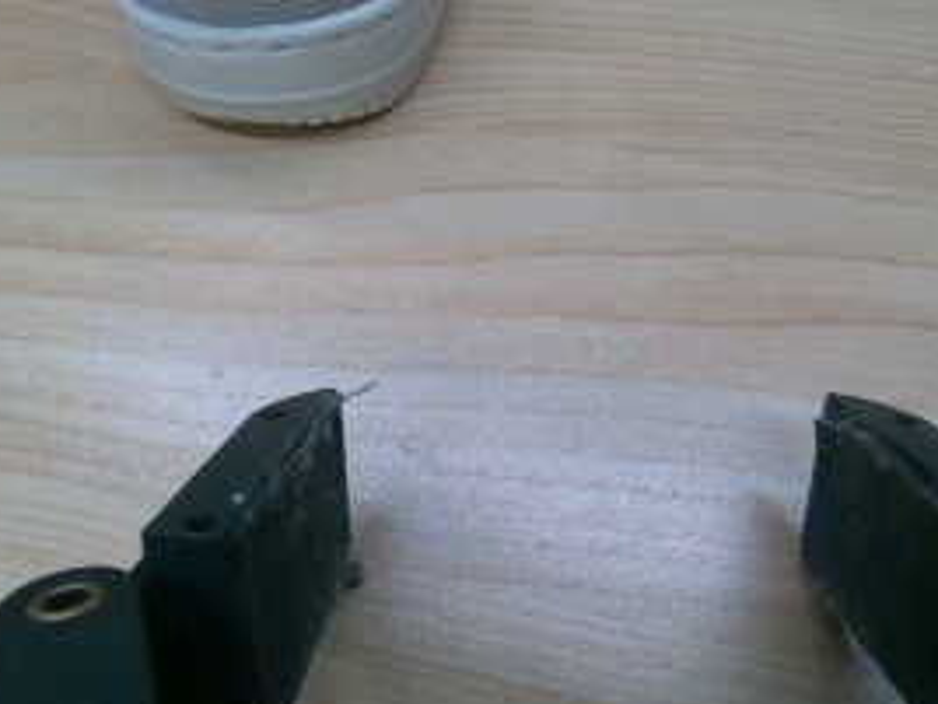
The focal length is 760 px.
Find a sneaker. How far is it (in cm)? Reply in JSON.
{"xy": [278, 61], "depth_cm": 12.7}
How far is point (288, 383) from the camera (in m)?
0.12
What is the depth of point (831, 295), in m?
0.13
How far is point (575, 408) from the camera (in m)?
0.12
